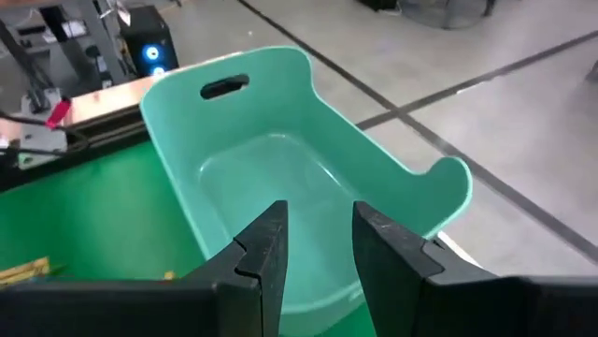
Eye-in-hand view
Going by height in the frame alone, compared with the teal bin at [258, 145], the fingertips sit lower.
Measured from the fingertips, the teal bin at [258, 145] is 12 in away.
